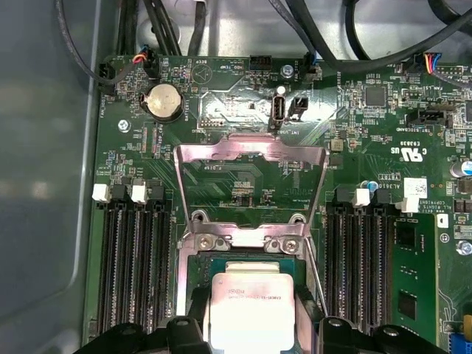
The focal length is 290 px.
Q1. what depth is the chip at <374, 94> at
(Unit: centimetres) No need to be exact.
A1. Roughly 17 cm

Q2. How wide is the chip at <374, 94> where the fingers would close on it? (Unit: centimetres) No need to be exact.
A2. Roughly 1 cm

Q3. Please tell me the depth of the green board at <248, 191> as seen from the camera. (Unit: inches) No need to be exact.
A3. Roughly 7 in

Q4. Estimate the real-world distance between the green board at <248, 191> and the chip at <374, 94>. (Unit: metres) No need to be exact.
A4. Roughly 0.09 m

